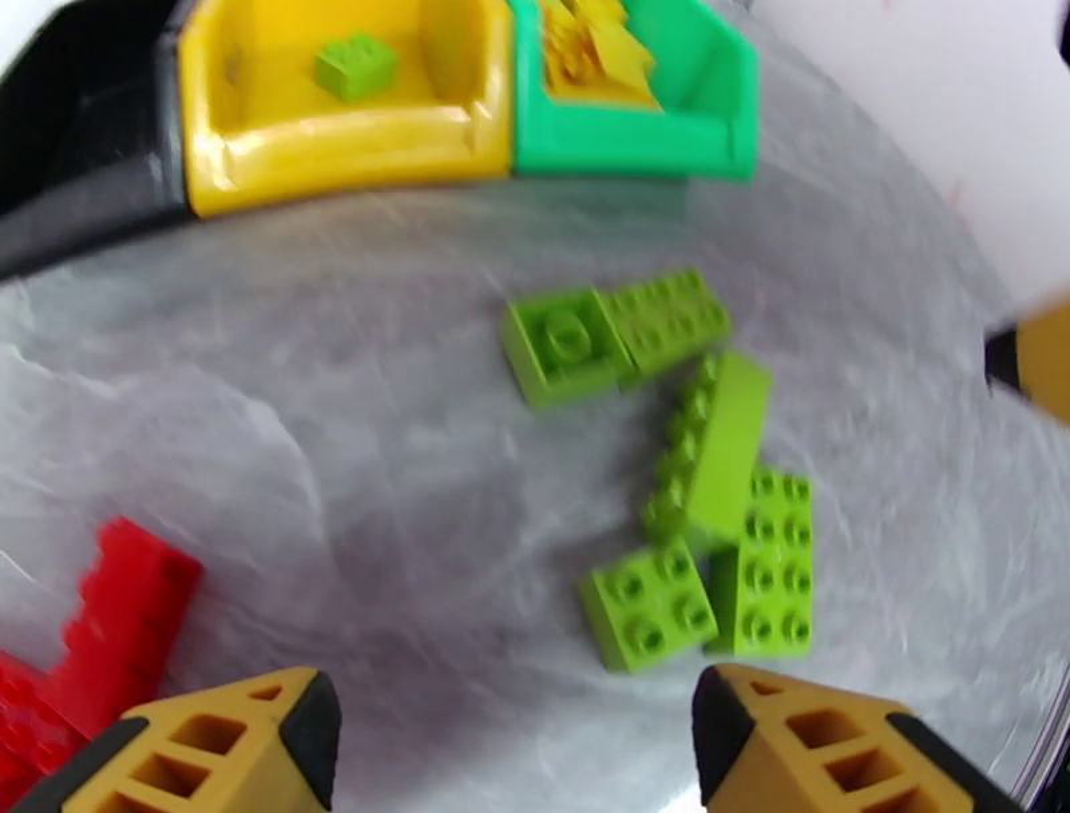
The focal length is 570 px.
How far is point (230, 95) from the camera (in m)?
0.181
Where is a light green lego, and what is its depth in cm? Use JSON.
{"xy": [648, 611], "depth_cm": 15.0}
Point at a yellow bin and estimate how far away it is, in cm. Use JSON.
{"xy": [269, 139], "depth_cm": 16.3}
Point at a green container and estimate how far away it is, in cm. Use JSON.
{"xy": [704, 83], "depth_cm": 22.9}
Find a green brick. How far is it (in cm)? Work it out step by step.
Pixel: (566, 351)
Edges: (510, 361), (613, 329)
Span in pixels = sqrt((613 - 510)^2 + (361 - 329)^2) = 108 px
Physical span ≈ 3.6 cm
Depth = focal length * physical span / span in pixels = 570 * 3.6 / 108 = 19.0 cm
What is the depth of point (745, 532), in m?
0.166
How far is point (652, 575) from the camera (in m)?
0.154
